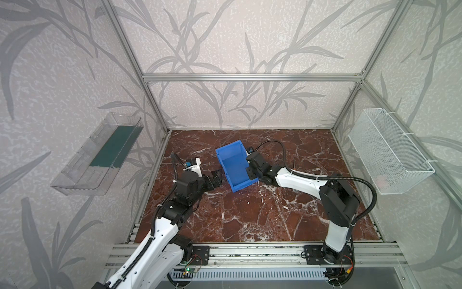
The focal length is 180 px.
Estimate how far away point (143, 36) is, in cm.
82.2
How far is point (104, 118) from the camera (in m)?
0.724
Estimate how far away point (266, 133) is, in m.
1.213
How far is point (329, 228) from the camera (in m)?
0.597
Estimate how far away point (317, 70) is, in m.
0.961
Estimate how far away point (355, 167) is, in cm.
108.0
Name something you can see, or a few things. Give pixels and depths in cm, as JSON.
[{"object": "aluminium frame horizontal bar", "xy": [346, 77], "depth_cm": 95.6}, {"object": "green circuit board", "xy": [192, 270], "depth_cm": 71.5}]
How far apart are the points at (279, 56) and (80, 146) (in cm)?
92.7
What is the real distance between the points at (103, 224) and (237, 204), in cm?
57.3
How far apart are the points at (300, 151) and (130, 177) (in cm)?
96.8
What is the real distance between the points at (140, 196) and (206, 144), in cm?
46.5
